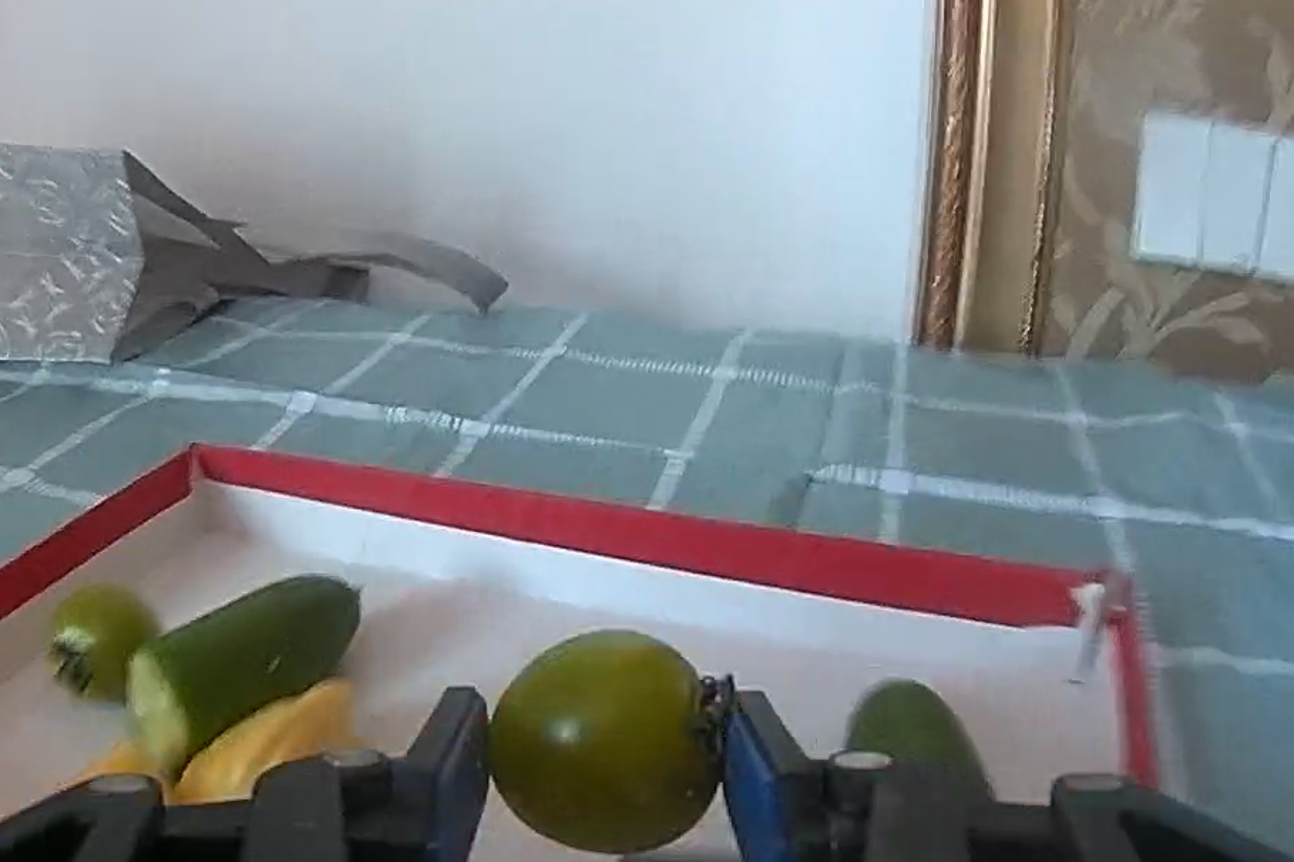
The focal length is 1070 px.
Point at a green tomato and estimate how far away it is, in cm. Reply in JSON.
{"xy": [604, 760], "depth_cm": 12.7}
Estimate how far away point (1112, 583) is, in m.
0.277
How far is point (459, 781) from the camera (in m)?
0.107
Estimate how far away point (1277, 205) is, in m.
0.545
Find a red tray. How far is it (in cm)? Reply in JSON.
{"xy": [637, 525], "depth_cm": 32.3}
